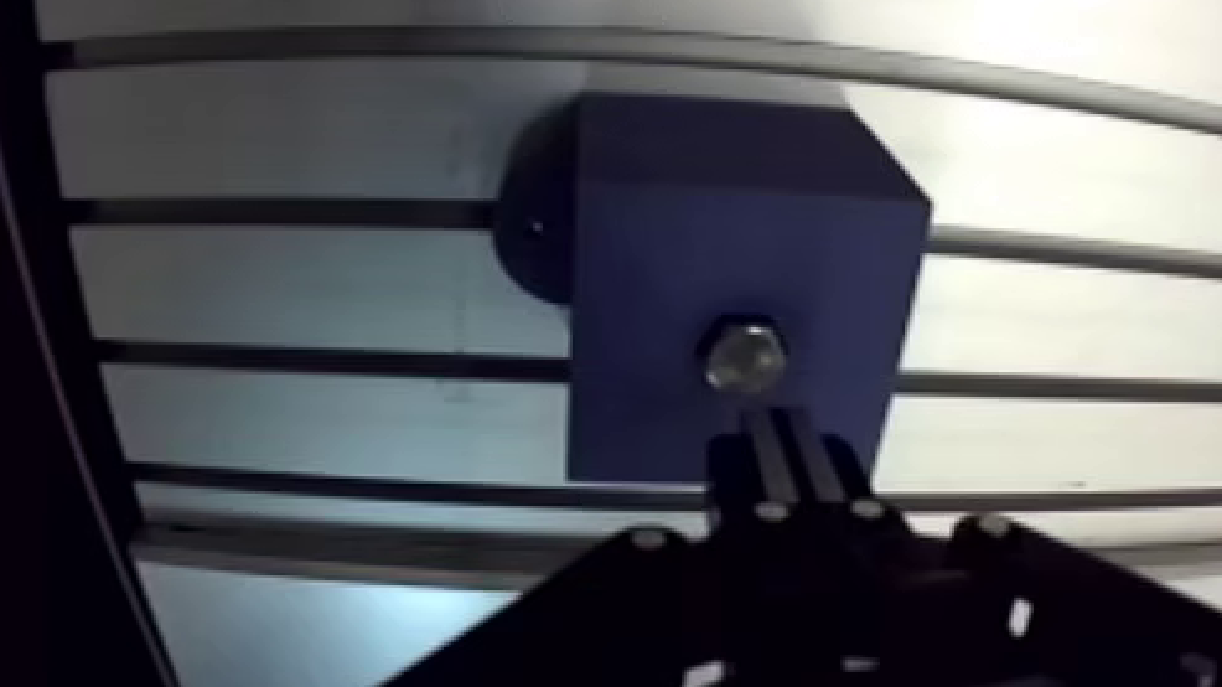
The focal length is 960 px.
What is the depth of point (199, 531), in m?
0.32
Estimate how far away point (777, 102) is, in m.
0.25
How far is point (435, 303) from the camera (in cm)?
27.9
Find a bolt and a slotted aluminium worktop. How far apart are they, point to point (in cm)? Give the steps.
Bolt: pixel (744, 355), depth ≈ 20.3 cm
Slotted aluminium worktop: pixel (1198, 150), depth ≈ 25.3 cm
Difference in the image plane ≈ 17.0 cm
Depth difference = 25.3 - 20.3 = 5.0 cm
Distance = √(difference in the image plane² + depth difference²) = √(17.0² + 5.0²) = 17.7 cm
